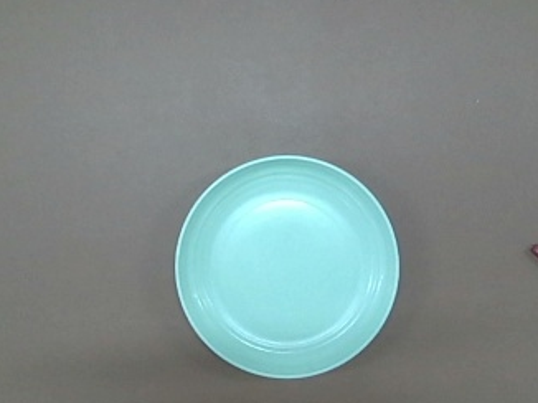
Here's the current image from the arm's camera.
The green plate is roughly 19.7 centimeters across.
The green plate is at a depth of 58.5 centimeters.
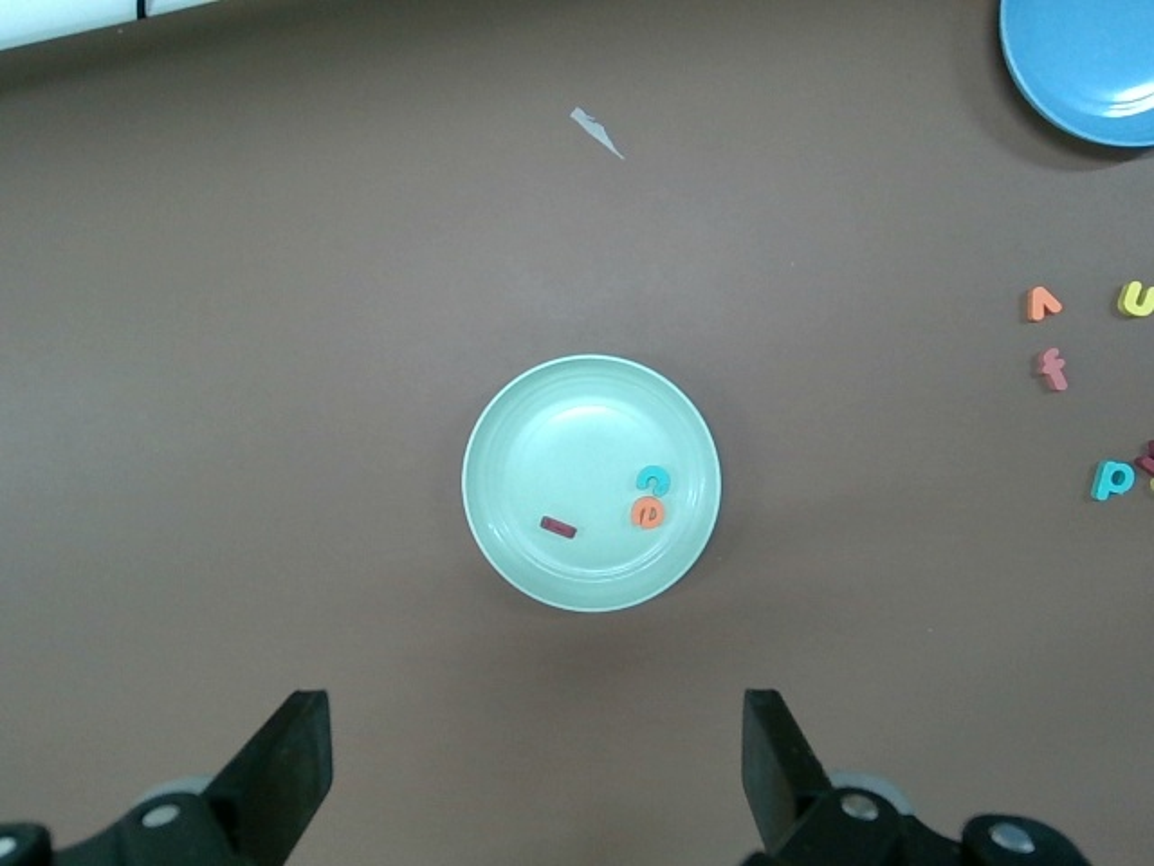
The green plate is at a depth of 55.3 centimeters.
